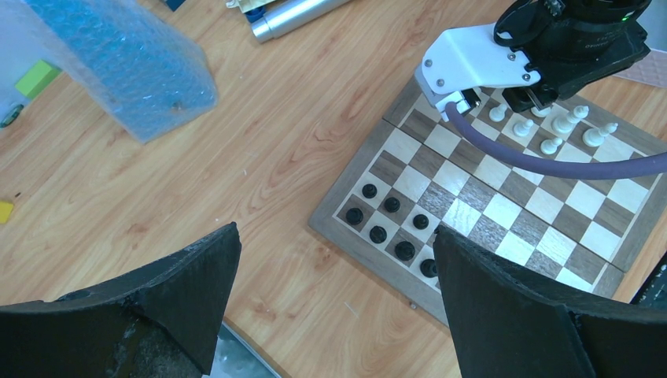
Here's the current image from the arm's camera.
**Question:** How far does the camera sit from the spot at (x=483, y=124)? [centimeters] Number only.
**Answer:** 37.1

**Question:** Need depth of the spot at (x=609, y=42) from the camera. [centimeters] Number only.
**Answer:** 22.5

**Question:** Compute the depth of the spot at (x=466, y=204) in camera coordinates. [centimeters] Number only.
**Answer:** 35.5

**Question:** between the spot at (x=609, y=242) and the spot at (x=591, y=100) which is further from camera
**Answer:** spot at (x=591, y=100)

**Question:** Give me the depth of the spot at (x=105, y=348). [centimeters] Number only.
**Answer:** 6.2

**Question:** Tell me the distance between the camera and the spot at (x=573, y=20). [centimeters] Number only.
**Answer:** 21.3

